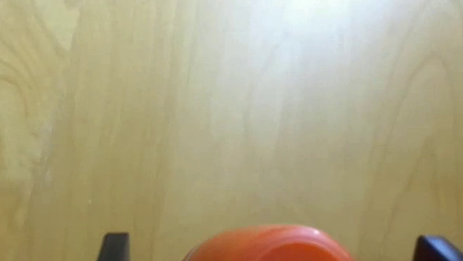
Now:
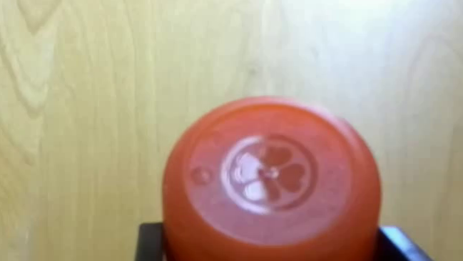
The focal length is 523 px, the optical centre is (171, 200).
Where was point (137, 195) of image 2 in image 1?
[161, 123]
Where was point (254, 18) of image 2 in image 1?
out of view
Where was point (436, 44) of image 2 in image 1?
[435, 62]
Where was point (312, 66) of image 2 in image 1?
[337, 47]
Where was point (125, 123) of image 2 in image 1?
[162, 45]
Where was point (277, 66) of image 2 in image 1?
[308, 36]
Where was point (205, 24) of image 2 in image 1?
out of view
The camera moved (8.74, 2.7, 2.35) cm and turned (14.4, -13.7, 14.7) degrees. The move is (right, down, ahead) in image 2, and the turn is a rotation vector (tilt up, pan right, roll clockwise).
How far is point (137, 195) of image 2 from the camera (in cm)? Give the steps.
In image 1: (161, 123)
Lens distortion: small
Corrected for the turn = (161, 123) rotated by (-14.4, 13.7, -14.7) degrees = (284, 243)
Parallax in x = 284 - 137 = 147 px
Pixels from centre = 284 - 171 = 113 px
Depth = (focal length * move right - pixels from centre * move ahead) / parallax = (523 * 8.74 - 113 * 2.35) / 147 = (4571.02 - 265.55) / 147 = 4305.47 / 147 = 29.3 cm
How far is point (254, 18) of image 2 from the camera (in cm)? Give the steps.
In image 1: out of view, so can't triangulate
Estimated depth ≈ 32.6 cm
